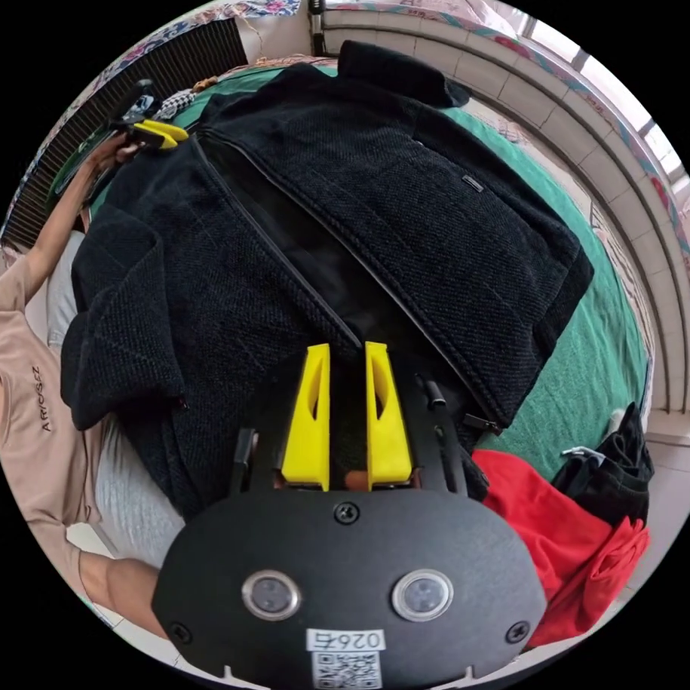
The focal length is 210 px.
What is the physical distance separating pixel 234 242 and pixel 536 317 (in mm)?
349

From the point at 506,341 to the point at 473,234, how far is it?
12.3cm

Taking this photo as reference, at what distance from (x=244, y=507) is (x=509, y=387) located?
23.9 centimetres

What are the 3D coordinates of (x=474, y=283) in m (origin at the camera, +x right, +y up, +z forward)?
(0.131, 0.063, 0.186)

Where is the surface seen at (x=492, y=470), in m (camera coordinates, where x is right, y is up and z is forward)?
(0.157, -0.134, 0.168)

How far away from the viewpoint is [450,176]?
0.657 feet

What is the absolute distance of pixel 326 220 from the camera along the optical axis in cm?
20.4

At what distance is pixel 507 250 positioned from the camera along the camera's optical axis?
186mm

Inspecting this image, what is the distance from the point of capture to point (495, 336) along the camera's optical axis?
178 millimetres

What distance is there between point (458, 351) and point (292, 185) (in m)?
0.264

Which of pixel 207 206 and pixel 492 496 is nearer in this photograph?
pixel 492 496

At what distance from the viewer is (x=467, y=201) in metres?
0.198

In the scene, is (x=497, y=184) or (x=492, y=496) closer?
(x=492, y=496)

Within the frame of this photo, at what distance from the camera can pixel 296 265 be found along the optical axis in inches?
8.07

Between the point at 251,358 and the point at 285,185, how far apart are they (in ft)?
0.692

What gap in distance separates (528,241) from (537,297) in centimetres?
8.1

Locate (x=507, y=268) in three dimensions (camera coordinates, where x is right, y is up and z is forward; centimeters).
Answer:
(17.9, 8.7, 18.4)

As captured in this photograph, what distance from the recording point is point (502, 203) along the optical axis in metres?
0.196

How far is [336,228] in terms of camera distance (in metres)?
0.201

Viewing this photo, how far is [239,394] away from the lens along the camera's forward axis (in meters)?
0.177
